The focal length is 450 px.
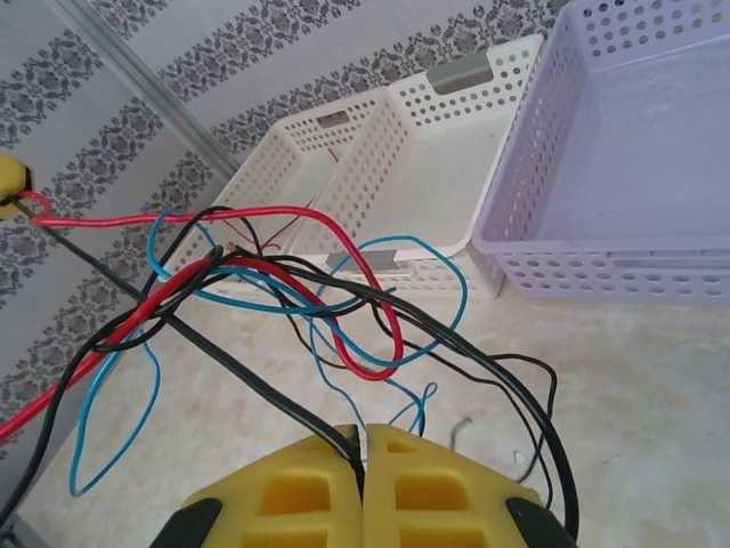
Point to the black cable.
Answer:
(242, 370)

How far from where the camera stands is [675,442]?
0.847 feet

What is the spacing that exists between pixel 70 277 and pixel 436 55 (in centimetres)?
67.0

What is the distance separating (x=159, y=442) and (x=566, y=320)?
0.471m

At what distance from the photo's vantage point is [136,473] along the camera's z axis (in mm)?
520

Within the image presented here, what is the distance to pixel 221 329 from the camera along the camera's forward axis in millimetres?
611

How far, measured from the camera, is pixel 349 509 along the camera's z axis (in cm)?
6.2

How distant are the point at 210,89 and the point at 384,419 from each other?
2.300 ft

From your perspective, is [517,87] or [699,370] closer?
[699,370]

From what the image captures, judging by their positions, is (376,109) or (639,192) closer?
(639,192)

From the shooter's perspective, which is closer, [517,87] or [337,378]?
[337,378]

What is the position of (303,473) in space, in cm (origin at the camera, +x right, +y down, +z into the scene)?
(-1.0, 3.1, 7.2)

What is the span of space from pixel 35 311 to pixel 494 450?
2.367 feet

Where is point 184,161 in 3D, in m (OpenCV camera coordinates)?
(-0.364, -0.236, 0.899)

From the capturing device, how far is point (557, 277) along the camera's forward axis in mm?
327

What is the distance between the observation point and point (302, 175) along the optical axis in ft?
2.513

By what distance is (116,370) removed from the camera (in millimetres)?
710

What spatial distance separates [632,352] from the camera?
0.301 m
